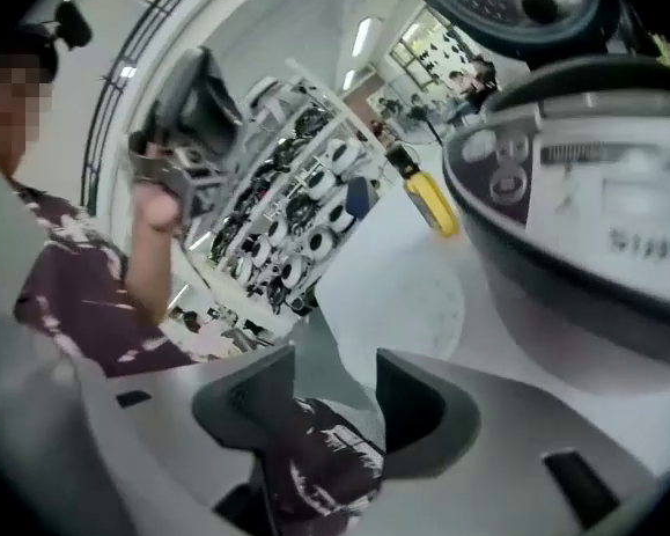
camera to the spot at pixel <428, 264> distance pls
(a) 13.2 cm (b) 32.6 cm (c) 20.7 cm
b
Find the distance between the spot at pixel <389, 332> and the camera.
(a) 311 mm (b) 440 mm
a
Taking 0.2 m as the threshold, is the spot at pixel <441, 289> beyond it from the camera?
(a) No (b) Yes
b
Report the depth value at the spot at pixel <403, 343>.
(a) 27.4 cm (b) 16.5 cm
a
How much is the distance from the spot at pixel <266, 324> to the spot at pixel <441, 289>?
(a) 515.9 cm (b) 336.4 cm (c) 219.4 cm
c
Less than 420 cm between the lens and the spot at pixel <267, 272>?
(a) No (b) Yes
b
